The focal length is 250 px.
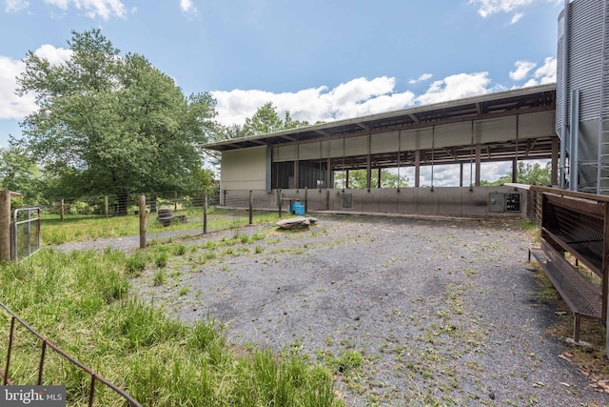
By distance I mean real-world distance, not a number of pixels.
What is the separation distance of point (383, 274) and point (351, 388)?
2.38 meters

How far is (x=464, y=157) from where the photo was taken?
15.0m

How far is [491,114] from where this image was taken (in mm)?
9492

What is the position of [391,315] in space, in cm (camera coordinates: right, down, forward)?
(95, 123, 269)

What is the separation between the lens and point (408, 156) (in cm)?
1555

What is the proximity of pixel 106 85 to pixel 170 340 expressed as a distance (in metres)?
22.7

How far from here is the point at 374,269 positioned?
415 centimetres

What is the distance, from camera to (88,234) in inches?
292

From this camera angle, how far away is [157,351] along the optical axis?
204 cm

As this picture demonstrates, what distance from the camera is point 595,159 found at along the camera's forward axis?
5.19m

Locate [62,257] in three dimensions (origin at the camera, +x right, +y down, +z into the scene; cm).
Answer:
(-420, 94, 427)

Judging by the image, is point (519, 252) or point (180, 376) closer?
point (180, 376)

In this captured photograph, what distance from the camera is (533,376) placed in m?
1.80

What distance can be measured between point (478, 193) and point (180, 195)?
60.0 ft

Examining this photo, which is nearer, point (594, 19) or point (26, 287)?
point (26, 287)

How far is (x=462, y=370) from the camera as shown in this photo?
6.16 feet

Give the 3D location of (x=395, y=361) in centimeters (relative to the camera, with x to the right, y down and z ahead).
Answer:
(73, 128, 199)

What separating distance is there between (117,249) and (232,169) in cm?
1228

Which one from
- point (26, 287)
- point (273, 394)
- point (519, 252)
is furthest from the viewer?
point (519, 252)

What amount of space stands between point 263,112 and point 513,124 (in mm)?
25666

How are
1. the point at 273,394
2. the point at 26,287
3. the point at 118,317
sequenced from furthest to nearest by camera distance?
the point at 26,287 > the point at 118,317 > the point at 273,394

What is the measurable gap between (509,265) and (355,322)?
125 inches

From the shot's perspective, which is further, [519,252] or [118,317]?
[519,252]
